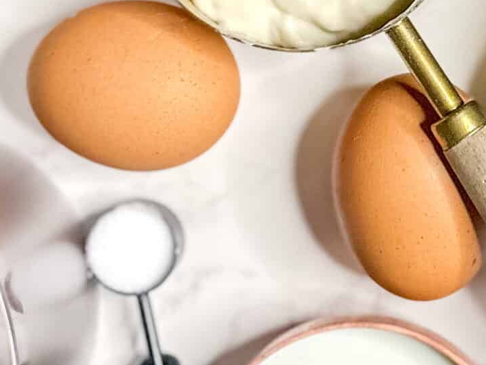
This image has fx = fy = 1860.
I want to know how far the spot at [83, 87] is from the camera. In cm, please. Just the number. Answer: 47.2
So how far is the brown egg seen at [403, 197] from the spot at [83, 87] (cm)? Just the number. Answer: 8.6
Camera distance of the brown egg seen at [403, 197] (cm)? Just the number. Answer: 46.8
Would you say the spot at [97, 228] sits under 98cm away from the camera? Answer: Yes.
Tell me the distance from the viewpoint to the spot at [65, 210]. In cm, please. Just the number. Answer: 50.6
110cm: is the spot at [105, 35] farther than that from the camera? Answer: No.
Judging from the image, how far is the spot at [105, 35] from the spot at [97, 228] (cm)? Just the number. Answer: 5.5
